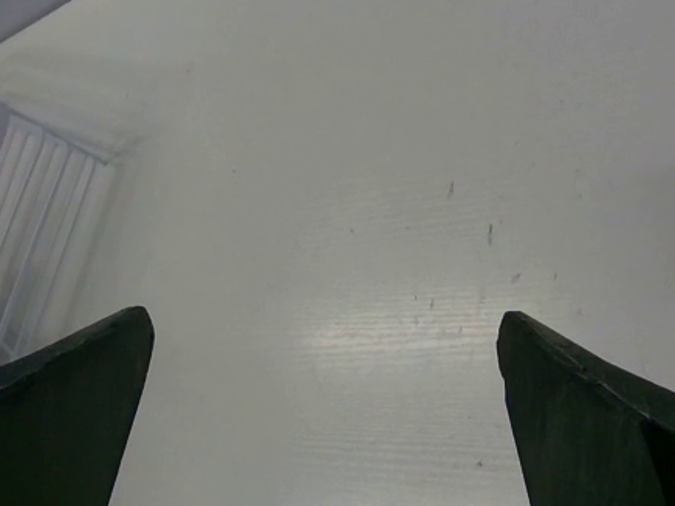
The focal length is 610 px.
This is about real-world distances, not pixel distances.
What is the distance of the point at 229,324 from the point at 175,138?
6.78 inches

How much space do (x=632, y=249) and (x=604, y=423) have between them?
22.9 cm

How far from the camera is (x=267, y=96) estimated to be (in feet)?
1.482

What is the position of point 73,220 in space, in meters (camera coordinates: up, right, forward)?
(0.031, -0.247, 0.570)

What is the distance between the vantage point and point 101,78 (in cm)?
58.9

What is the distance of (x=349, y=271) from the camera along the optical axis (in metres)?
0.383

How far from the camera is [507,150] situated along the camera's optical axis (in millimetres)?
336

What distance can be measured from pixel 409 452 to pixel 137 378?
0.230 meters

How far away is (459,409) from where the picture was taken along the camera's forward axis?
12.84 inches

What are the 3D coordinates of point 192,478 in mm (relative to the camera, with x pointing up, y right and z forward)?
(-158, -101, 426)

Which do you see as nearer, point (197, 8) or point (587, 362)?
point (587, 362)

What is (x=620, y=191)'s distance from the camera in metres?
0.298

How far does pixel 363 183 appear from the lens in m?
0.388

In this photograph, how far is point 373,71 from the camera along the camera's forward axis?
399 millimetres

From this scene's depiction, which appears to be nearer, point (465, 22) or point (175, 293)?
point (465, 22)

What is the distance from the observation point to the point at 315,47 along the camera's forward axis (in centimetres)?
43.3

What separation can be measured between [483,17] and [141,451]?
1.270 ft

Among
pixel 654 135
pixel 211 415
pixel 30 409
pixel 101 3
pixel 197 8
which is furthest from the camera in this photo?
pixel 101 3

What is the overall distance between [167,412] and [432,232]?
0.244 m

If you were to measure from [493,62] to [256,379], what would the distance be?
250 millimetres

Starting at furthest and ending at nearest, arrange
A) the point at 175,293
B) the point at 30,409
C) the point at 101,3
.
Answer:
the point at 101,3 > the point at 175,293 > the point at 30,409

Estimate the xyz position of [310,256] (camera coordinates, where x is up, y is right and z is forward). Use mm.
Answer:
(-2, -18, 402)
